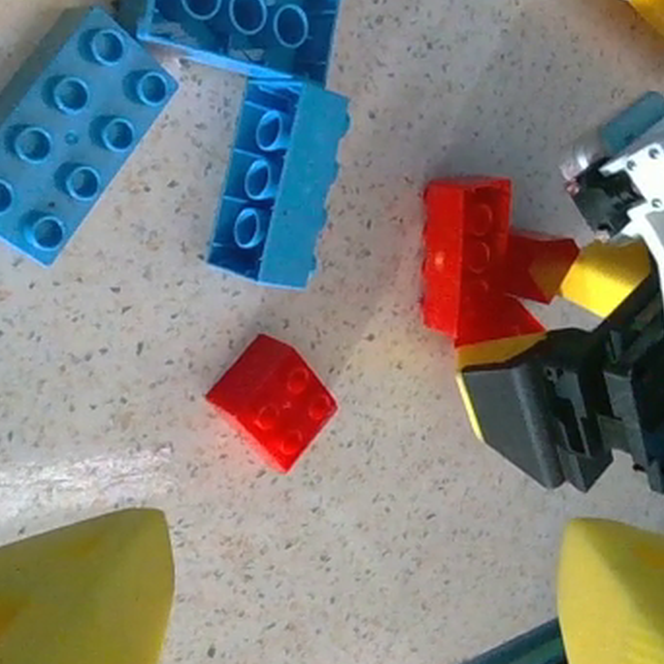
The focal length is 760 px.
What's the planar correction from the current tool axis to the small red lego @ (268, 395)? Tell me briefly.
Go 3 centimeters left and 8 centimeters down.
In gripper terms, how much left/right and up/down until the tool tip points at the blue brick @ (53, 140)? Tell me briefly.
Slide 8 centimeters left and 2 centimeters up.
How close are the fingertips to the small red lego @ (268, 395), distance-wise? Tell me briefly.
It measures 17 centimeters.
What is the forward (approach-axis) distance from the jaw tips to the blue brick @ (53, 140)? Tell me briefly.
12 centimeters from the fingertips.
